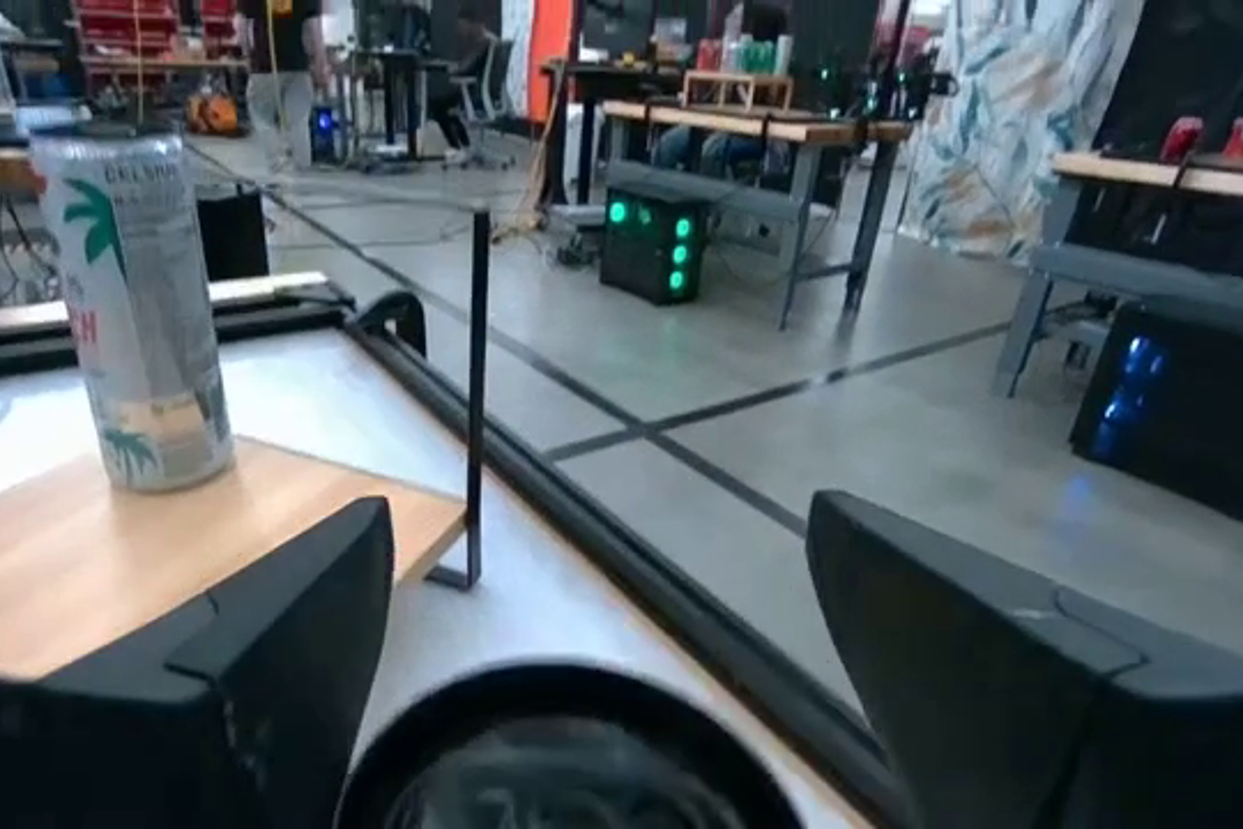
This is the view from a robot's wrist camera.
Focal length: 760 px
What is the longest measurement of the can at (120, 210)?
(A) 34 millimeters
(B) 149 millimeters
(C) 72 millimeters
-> B
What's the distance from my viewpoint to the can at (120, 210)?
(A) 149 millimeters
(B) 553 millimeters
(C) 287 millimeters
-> C
